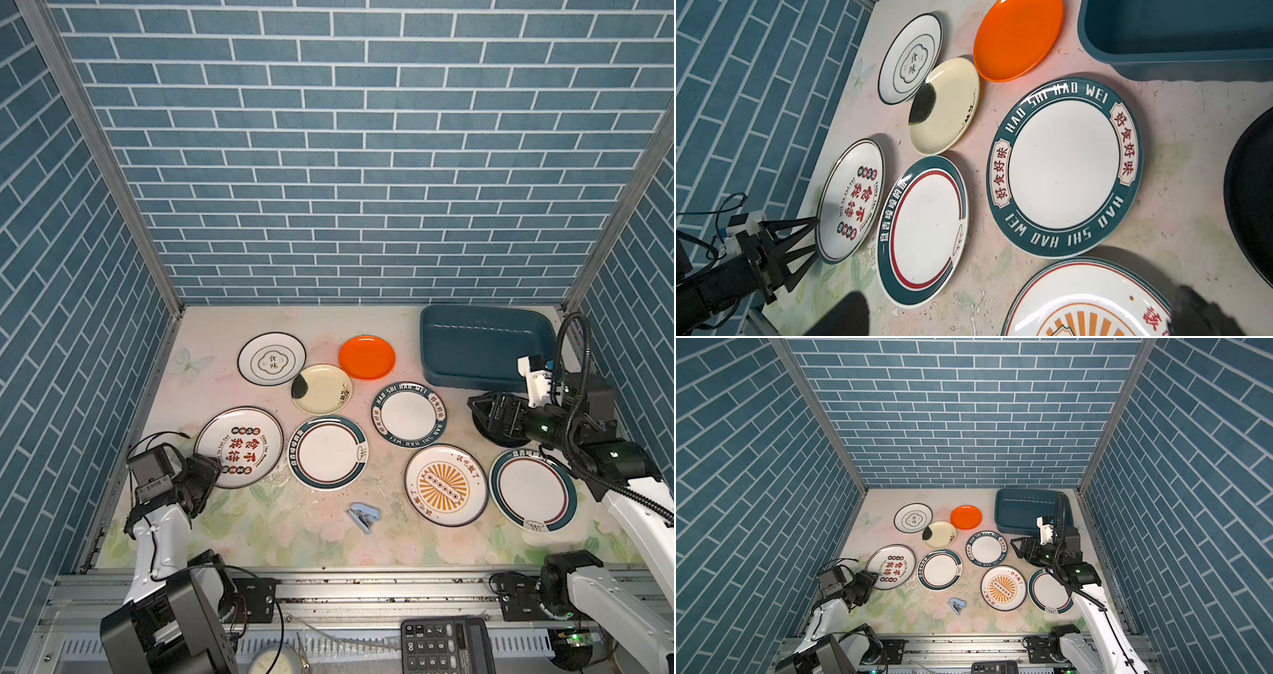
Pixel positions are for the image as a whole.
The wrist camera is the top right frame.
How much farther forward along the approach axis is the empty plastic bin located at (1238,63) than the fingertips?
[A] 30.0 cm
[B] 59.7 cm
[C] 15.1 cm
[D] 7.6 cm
C
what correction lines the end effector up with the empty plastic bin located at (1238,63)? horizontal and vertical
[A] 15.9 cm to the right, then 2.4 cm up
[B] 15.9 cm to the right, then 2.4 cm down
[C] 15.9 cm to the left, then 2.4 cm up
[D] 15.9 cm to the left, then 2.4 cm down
A
